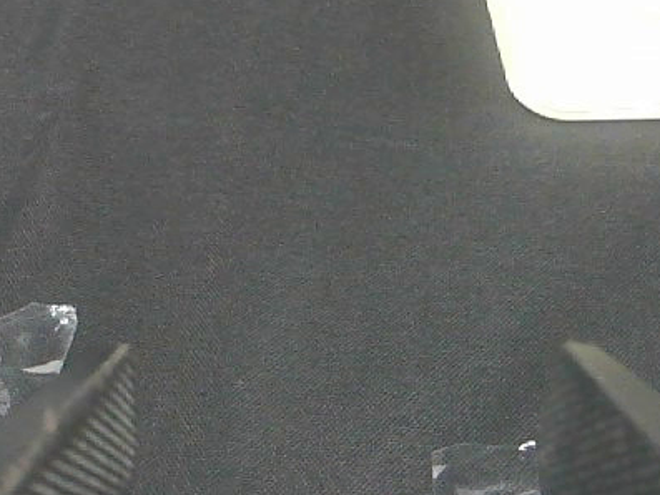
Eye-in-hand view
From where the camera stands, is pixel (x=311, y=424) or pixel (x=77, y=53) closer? Pixel (x=311, y=424).
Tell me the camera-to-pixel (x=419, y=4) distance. Approximately 55.2 centimetres.
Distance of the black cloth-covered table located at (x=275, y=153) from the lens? Approximately 46.4 centimetres.
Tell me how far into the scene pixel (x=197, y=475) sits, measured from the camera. Approximately 35.6 centimetres.
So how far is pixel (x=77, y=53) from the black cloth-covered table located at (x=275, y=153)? Approximately 14.2 centimetres.
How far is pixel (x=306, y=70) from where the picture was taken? Approximately 50.6 centimetres.
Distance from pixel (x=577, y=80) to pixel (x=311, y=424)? Approximately 24.2 centimetres.
